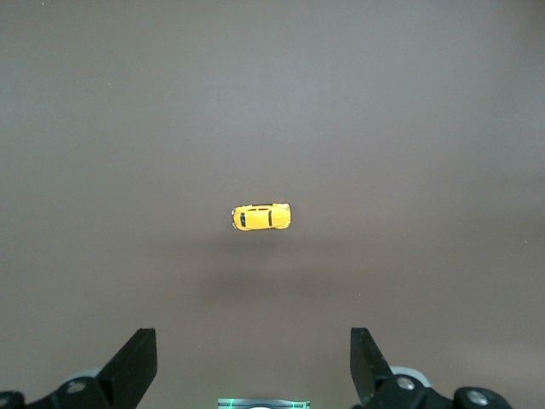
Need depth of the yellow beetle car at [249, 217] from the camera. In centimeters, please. Estimated at 59.7cm.
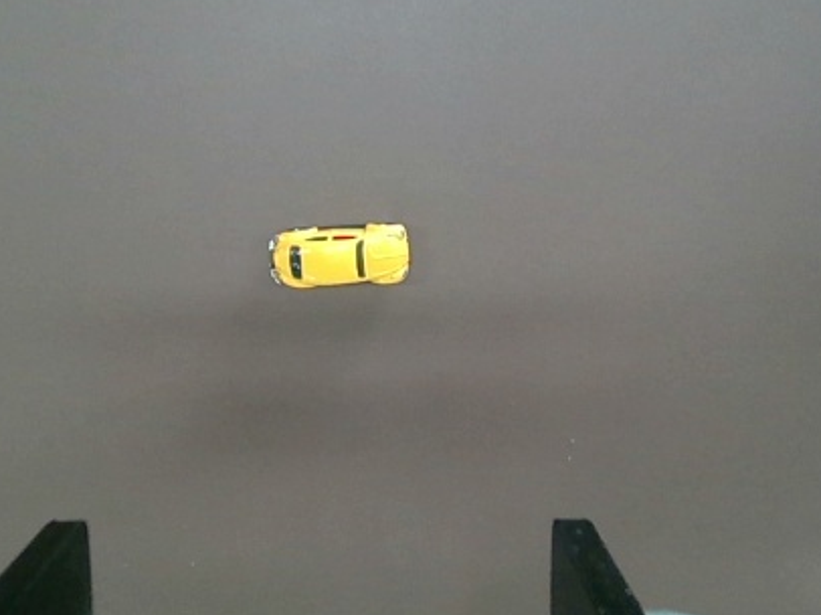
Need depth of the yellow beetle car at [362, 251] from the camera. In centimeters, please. Estimated at 60.0cm.
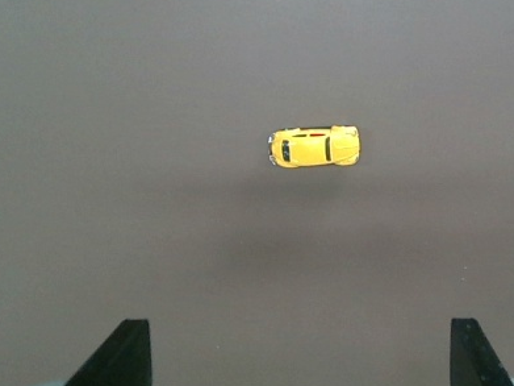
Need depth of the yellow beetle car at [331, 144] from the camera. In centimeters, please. Estimated at 60.1cm.
